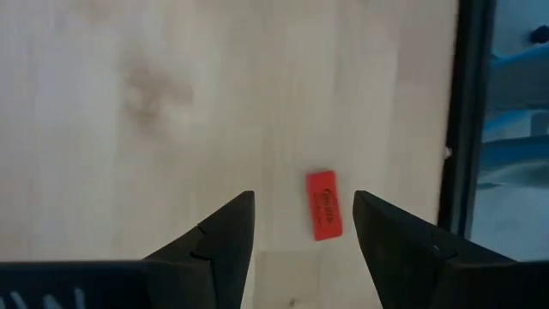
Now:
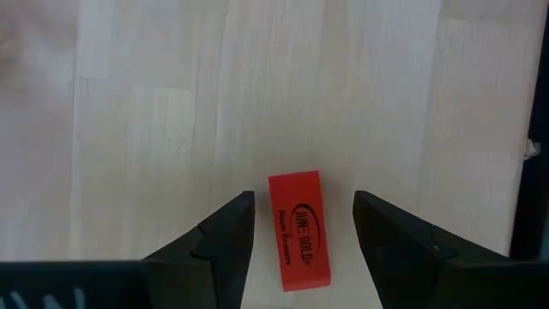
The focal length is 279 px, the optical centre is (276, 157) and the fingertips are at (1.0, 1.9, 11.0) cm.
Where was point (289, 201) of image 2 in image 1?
[318, 187]
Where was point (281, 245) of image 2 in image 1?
[315, 213]
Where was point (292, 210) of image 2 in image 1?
[321, 192]
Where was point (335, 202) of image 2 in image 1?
[343, 187]
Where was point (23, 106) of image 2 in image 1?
[161, 140]
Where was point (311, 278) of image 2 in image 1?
[332, 232]
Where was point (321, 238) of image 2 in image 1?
[337, 208]
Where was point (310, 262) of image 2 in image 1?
[331, 222]
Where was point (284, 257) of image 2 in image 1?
[316, 220]
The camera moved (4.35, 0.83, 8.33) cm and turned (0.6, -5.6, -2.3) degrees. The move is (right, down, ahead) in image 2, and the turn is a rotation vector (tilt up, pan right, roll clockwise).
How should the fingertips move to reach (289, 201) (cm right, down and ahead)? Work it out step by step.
Match in image 1: (318, 187)
Lens distortion: small
With the camera's turn undone = (318, 187) rotated by (-0.6, 5.6, 2.3) degrees = (345, 193)
Shift in x = 345 - 289 = 56 px
Pixels from centre = 345 - 276 = 69 px
Depth = (focal length · move right - pixels from centre · move ahead) / shift = (279 · 4.35 - 69 · 8.33) / 56 = (1213.65 - 574.77) / 56 = 638.88 / 56 = 11.4 cm
Right of the camera = (x - centre x) · depth / focal length = (289 - 276) · 11.4 / 279 = 0.5 cm
Down from the camera = (y - centre y) · depth / focal length = (201 - 157) · 11.4 / 279 = 1.8 cm
From the fingertips = (right, down, depth) - fingertips = (0.5, 1.8, 11.4) - (1.0, 1.9, 11.0) = (-0.5, -0.1, 0.4) cm
Between the fingers? yes
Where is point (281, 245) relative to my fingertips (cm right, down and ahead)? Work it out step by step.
Match in image 1: (315, 213)
Lens distortion: small
With the camera's turn undone = (315, 213) rotated by (-0.6, 5.6, 2.3) degrees = (341, 219)
Shift in x = 341 - 281 = 60 px
Pixels from centre = 341 - 276 = 65 px
Depth = (focal length · move right - pixels from centre · move ahead) / shift = (279 · 4.35 - 65 · 8.33) / 60 = (1213.65 - 541.45) / 60 = 672.2 / 60 = 11.2 cm
Right of the camera = (x - centre x) · depth / focal length = (281 - 276) · 11.2 / 279 = 0.2 cm
Down from the camera = (y - centre y) · depth / focal length = (245 - 157) · 11.2 / 279 = 3.5 cm
From the fingertips = (right, down, depth) - fingertips = (0.2, 3.5, 11.2) - (1.0, 1.9, 11.0) = (-0.8, 1.6, 0.2) cm
Between the fingers? maybe
